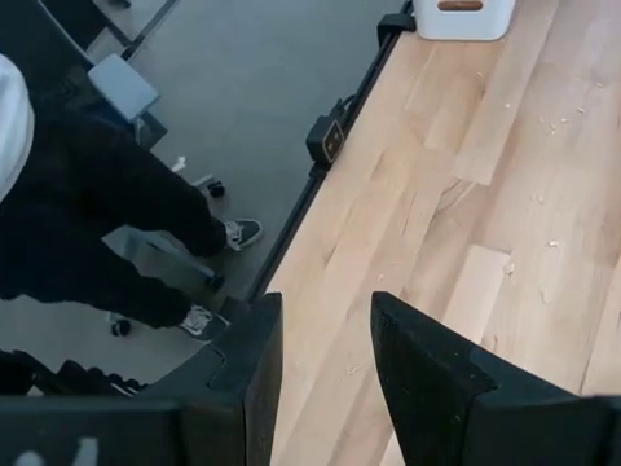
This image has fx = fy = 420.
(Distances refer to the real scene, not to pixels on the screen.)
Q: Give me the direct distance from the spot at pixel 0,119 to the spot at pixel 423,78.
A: 60.8cm.
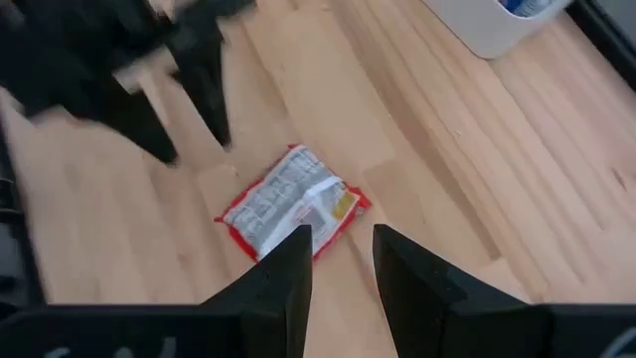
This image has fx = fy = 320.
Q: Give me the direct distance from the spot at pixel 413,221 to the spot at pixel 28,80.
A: 35.6cm.
